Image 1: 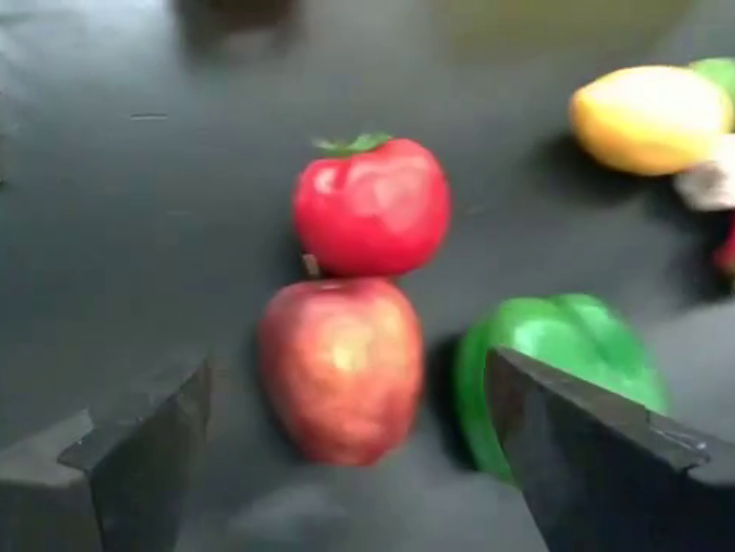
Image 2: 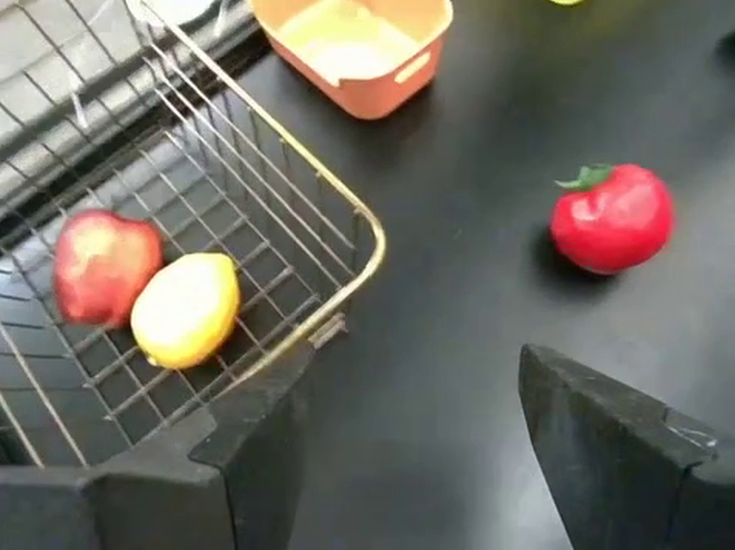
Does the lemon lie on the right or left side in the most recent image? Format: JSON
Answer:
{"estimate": "left"}
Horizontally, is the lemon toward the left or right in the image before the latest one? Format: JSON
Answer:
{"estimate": "right"}
